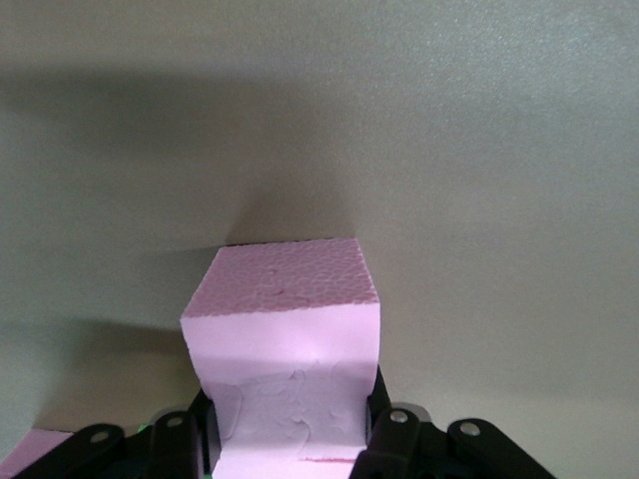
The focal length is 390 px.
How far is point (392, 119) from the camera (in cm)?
14.8
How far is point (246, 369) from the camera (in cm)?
12.2
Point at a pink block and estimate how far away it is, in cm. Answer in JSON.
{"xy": [281, 318], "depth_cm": 11.6}
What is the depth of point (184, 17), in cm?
13.5
